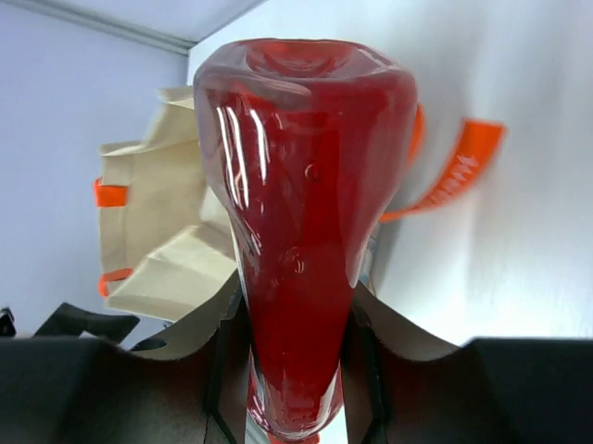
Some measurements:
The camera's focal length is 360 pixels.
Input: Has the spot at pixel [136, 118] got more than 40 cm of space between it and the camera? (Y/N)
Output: Y
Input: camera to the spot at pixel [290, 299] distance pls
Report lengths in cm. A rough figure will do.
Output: Around 9 cm.
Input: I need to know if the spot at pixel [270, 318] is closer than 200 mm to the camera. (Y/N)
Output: Y
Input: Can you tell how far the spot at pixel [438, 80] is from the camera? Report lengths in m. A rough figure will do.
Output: I'd estimate 0.35 m.
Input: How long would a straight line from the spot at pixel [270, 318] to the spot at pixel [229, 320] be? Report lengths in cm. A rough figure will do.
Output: They're about 1 cm apart.
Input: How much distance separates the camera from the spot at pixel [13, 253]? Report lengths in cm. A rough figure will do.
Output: Maybe 79 cm.
